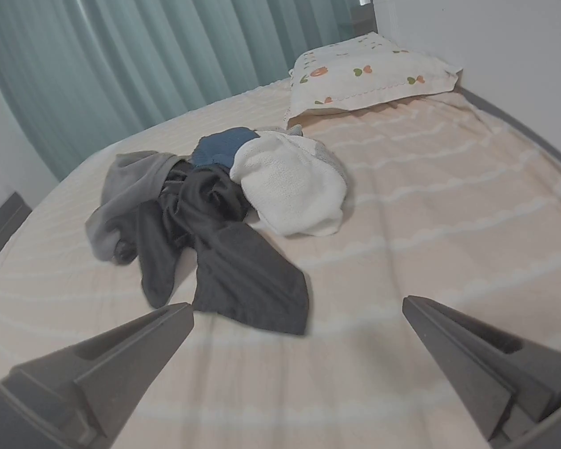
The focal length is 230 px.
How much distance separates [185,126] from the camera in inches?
35.25

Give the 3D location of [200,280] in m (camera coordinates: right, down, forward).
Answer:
(-0.097, 0.069, 0.276)

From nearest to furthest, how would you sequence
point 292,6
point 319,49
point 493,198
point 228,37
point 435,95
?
point 493,198, point 435,95, point 319,49, point 292,6, point 228,37

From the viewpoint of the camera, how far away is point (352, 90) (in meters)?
0.452

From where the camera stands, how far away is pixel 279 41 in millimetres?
1087

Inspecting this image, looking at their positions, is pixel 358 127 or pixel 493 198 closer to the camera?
pixel 493 198

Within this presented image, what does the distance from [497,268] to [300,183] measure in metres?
0.234

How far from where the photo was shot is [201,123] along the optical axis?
33.24 inches

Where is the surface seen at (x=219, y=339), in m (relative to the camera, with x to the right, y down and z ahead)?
(-0.065, 0.122, 0.233)

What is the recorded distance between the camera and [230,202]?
306mm

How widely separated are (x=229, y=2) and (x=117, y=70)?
3.115 ft

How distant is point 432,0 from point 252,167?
0.596 metres

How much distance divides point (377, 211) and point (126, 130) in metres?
2.031

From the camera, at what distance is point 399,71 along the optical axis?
1.368 ft

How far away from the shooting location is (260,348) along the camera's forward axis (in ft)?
0.704

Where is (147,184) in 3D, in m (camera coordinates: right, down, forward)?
(-0.226, -0.062, 0.356)

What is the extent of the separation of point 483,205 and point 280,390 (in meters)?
0.300

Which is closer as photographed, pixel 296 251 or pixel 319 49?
pixel 296 251

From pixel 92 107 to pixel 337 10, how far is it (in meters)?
1.965

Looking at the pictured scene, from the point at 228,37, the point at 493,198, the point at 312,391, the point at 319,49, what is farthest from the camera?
the point at 228,37

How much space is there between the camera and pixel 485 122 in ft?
0.963

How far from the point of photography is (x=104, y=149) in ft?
4.333

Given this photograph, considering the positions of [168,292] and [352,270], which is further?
[168,292]
